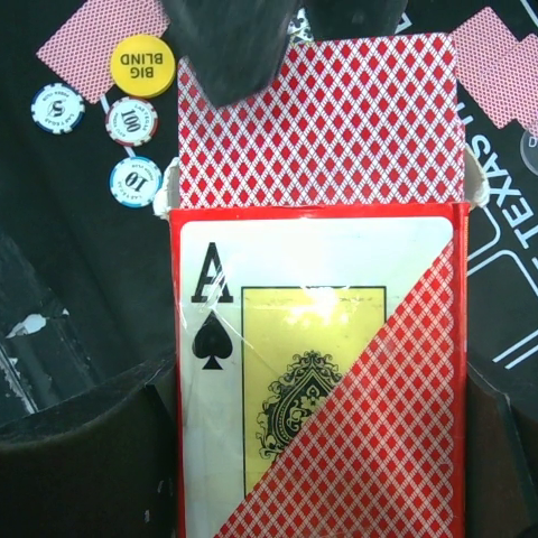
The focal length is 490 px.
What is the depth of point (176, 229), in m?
0.108
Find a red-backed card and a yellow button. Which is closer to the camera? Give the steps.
Red-backed card: at (321, 290), depth: about 10.4 cm
Yellow button: at (142, 56), depth: about 38.1 cm
Comparison: 10.4 < 38.1
Closer: red-backed card
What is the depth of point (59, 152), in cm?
37.5
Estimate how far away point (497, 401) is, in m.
0.087
